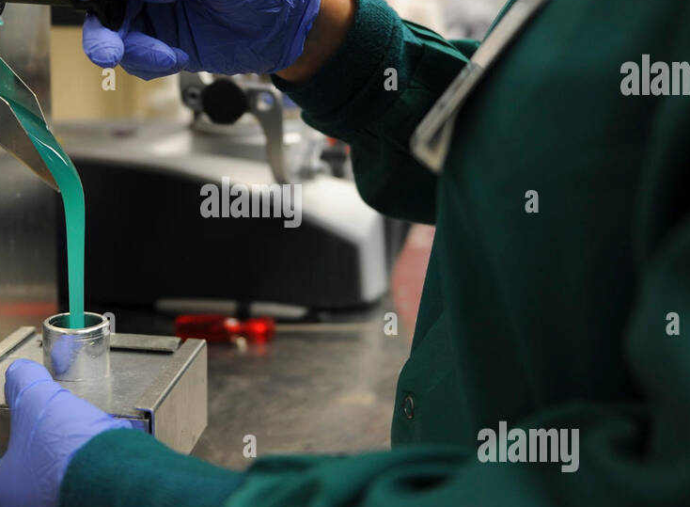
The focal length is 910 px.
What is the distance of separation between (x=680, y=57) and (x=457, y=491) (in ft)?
0.71

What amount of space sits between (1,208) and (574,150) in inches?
20.1

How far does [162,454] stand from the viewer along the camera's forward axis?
1.70 ft

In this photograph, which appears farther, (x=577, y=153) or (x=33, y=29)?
(x=33, y=29)

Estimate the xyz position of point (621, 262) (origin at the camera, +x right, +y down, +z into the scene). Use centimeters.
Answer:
(13, 0, 44)

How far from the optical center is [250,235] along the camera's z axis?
1.18 metres

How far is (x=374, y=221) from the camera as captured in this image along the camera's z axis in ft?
4.11

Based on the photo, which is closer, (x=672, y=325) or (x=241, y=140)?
(x=672, y=325)

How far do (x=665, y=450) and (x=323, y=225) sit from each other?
2.75ft

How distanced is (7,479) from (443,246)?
311mm

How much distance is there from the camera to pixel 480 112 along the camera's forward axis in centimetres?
51

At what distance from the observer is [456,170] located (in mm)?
509

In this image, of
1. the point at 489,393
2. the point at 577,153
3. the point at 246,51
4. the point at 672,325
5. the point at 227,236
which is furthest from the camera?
the point at 227,236

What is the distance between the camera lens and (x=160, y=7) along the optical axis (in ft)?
2.50

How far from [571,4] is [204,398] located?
45 cm

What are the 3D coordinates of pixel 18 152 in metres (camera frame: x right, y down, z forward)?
(-0.24, -0.07, 0.64)

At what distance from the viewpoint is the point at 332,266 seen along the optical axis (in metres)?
1.21

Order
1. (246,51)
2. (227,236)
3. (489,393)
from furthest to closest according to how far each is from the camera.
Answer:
1. (227,236)
2. (246,51)
3. (489,393)

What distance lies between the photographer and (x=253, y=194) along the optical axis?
3.84ft

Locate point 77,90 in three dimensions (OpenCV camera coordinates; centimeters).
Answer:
(-66, -40, 217)

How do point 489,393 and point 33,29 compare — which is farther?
point 33,29

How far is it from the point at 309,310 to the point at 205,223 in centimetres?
19

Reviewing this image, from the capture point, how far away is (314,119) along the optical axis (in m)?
0.87
